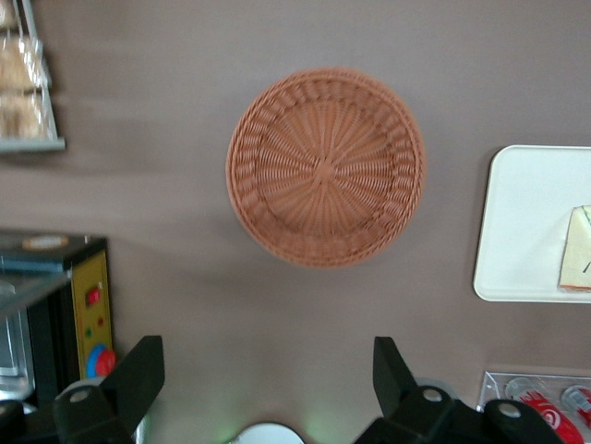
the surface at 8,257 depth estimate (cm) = 50.4
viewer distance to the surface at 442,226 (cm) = 60.3
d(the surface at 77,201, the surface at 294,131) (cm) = 38.5
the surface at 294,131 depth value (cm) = 55.8
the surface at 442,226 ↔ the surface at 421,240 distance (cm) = 4.2
